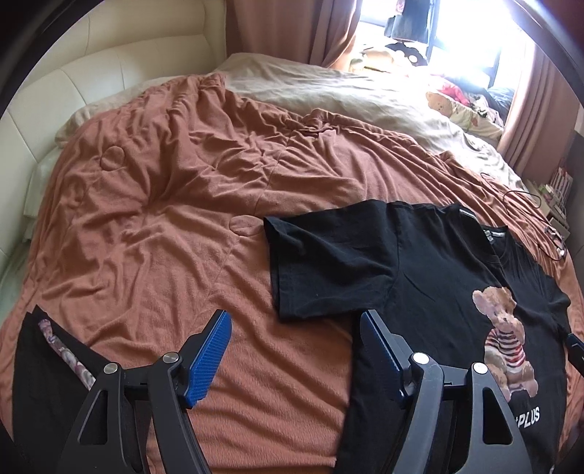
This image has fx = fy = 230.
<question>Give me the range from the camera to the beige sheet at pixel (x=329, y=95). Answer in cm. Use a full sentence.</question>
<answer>Relative to the camera, the beige sheet at pixel (x=329, y=95) sits at a depth of 59 centimetres.</answer>
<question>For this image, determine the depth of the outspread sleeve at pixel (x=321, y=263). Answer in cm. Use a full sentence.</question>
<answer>In camera coordinates, the outspread sleeve at pixel (x=321, y=263) has a depth of 29 centimetres.</answer>
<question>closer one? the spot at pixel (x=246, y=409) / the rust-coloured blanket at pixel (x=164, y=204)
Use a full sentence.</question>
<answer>Depth-wise, of the spot at pixel (x=246, y=409) and the rust-coloured blanket at pixel (x=164, y=204), the nearer is the spot at pixel (x=246, y=409).</answer>
